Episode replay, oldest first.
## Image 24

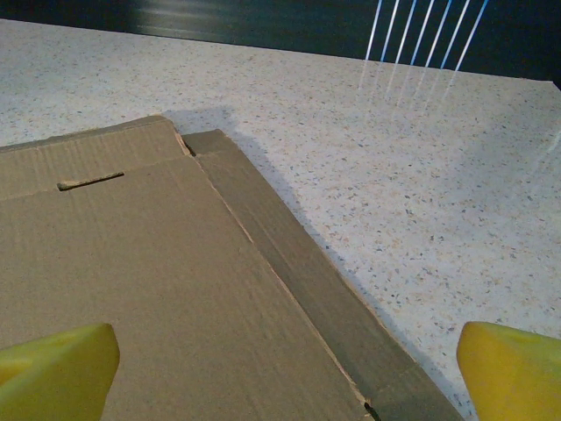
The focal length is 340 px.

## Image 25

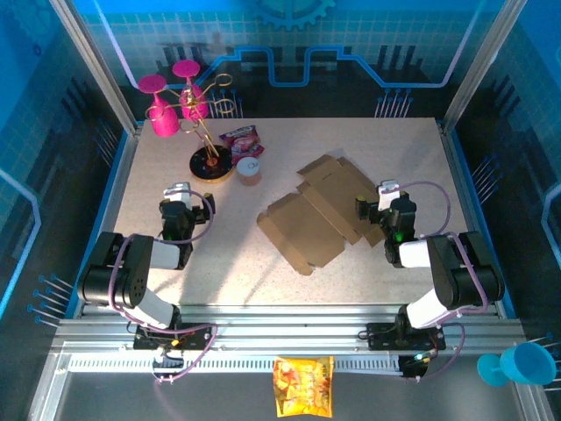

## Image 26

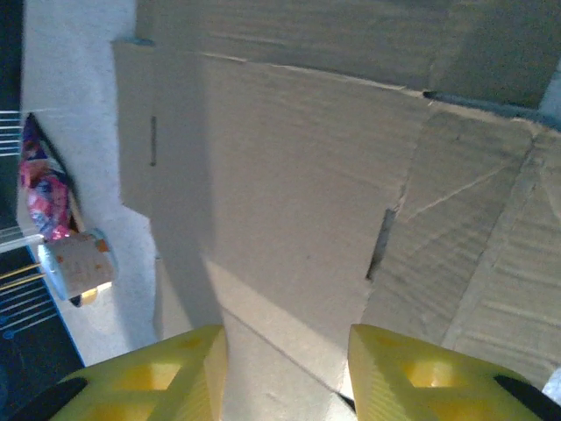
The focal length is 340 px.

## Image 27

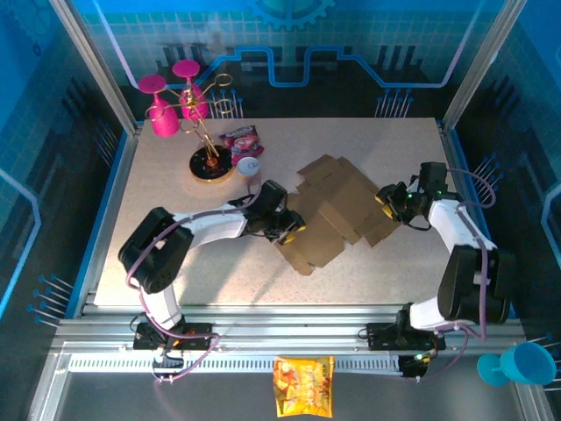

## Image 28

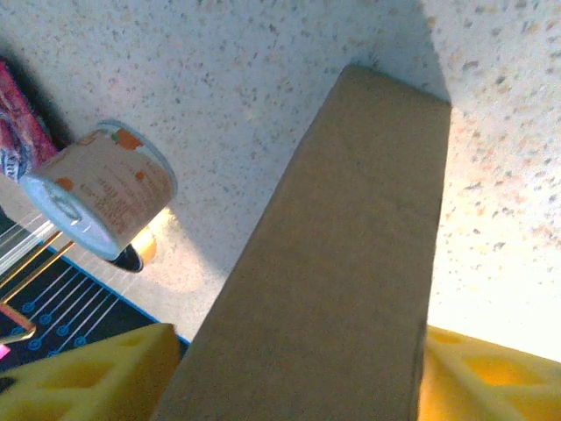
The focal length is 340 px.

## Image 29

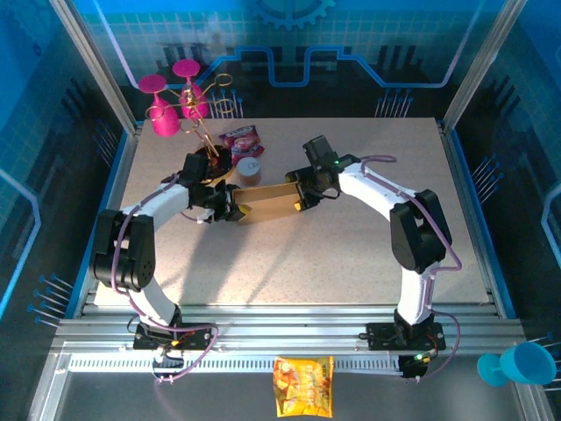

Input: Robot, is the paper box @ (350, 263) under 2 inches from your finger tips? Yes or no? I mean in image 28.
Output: Yes
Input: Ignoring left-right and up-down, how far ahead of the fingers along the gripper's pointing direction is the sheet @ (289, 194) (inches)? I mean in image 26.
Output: Looking down the gripper's axis, the fingertips are behind the sheet @ (289, 194) by 4.9 inches.
